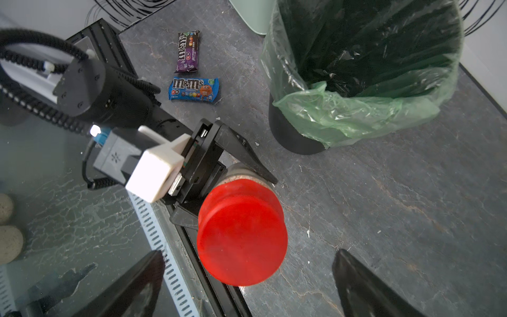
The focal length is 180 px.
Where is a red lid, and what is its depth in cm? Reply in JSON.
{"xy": [242, 233], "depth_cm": 11.9}
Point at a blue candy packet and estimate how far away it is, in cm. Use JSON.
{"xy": [199, 89], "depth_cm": 44.9}
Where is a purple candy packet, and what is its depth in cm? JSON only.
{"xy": [189, 37], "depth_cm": 47.3}
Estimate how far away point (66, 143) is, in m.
0.465
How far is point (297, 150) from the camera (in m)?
0.401
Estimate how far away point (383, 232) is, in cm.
38.3
